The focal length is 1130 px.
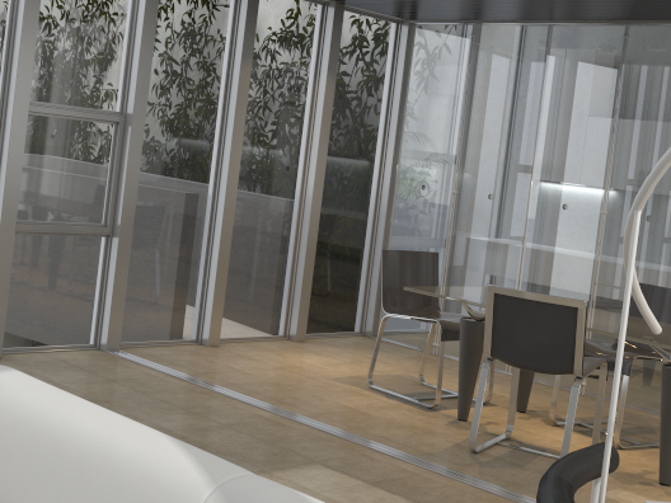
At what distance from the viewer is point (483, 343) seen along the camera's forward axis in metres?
6.21

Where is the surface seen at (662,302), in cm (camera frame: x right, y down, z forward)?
(206, 32, 727)

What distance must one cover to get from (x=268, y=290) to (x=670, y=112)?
10.7 feet

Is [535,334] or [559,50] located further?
[559,50]

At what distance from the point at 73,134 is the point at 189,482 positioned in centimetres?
489

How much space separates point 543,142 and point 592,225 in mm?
769

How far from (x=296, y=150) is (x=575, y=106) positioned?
2.14 metres

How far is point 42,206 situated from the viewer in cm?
723

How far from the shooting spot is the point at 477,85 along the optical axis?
29.3 ft

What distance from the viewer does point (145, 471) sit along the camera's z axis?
2.89 metres

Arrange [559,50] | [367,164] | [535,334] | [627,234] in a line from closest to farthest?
1. [627,234]
2. [535,334]
3. [559,50]
4. [367,164]

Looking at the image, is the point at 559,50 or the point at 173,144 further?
the point at 559,50

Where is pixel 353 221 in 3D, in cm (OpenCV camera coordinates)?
(15, -25, 945)

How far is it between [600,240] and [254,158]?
260 cm

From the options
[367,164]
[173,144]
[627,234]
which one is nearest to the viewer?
[627,234]

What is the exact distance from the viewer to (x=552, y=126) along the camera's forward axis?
8515 millimetres

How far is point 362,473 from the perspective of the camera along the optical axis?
5.56 meters

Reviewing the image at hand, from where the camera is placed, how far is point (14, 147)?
6.88 meters

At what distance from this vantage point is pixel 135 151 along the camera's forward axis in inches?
298

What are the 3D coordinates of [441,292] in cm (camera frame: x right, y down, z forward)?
(65, 25, 706)

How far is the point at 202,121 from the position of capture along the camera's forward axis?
809cm

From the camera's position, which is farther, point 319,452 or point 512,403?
point 512,403

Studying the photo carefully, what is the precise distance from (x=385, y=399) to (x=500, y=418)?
72cm
